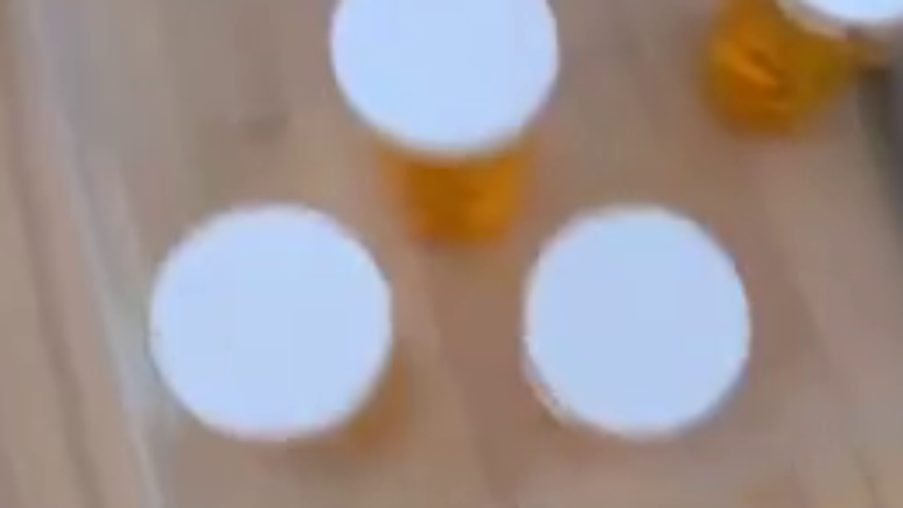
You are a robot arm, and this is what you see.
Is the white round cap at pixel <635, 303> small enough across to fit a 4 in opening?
yep
